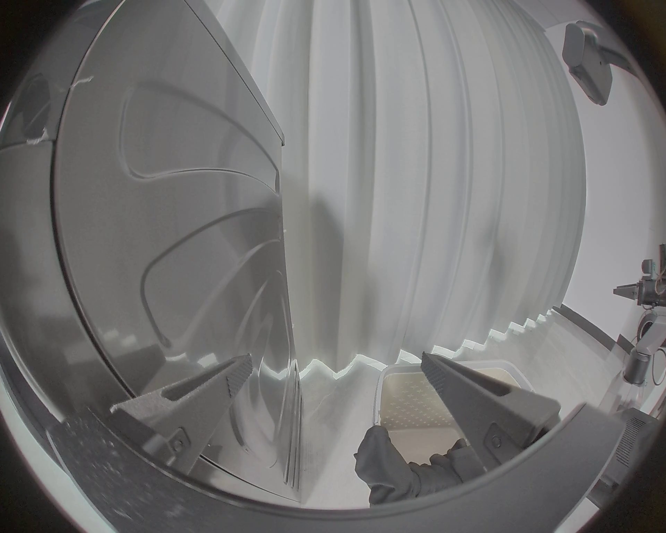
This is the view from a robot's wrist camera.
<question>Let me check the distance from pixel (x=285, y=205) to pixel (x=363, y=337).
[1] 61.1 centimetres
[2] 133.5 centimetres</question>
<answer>1</answer>
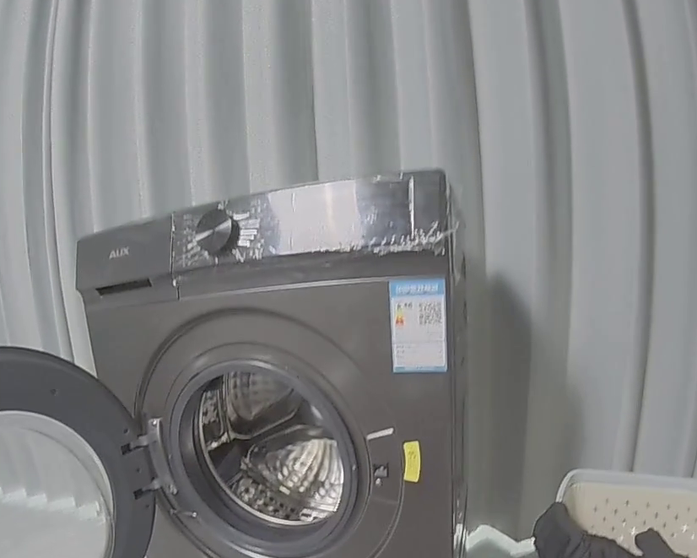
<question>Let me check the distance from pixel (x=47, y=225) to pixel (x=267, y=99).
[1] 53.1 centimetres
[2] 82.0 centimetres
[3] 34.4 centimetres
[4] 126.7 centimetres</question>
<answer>2</answer>
